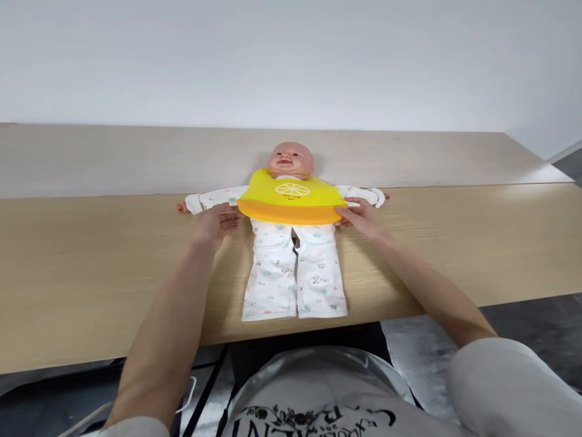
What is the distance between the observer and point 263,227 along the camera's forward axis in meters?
0.369

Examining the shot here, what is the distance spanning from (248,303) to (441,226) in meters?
0.471

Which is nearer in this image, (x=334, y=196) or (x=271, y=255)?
(x=271, y=255)

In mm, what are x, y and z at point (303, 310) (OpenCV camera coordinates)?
(21, 195, 306)

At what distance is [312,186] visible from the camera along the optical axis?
43.3cm

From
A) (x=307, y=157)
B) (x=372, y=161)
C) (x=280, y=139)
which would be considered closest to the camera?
(x=307, y=157)

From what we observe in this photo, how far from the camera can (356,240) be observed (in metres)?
0.415

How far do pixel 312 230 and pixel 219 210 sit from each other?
0.573 ft

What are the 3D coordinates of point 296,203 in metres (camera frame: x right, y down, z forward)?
(0.013, -0.040, 0.381)

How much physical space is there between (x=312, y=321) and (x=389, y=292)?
0.163 meters

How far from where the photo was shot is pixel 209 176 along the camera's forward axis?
1.885 feet

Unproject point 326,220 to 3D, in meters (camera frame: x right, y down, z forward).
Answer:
(0.071, 0.005, 0.367)

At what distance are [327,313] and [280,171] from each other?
14.61 inches

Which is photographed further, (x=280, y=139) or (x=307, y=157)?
(x=280, y=139)

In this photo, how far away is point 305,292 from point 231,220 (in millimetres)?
238

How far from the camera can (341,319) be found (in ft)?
1.061

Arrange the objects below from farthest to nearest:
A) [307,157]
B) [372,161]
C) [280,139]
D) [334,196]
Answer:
[280,139], [372,161], [307,157], [334,196]

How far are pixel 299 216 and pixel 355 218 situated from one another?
0.350ft

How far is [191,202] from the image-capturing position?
0.457 metres

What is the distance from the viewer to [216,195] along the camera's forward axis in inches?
18.37

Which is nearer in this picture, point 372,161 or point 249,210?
point 249,210

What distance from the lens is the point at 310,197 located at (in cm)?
39.4

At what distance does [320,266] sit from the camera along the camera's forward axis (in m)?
0.328
